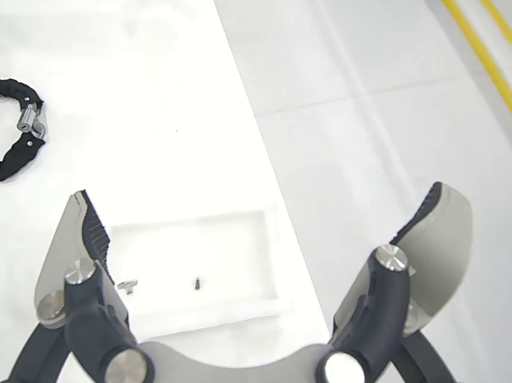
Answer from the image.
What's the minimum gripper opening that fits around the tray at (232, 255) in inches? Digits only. 7.5
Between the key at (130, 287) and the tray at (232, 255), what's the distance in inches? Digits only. 5.7
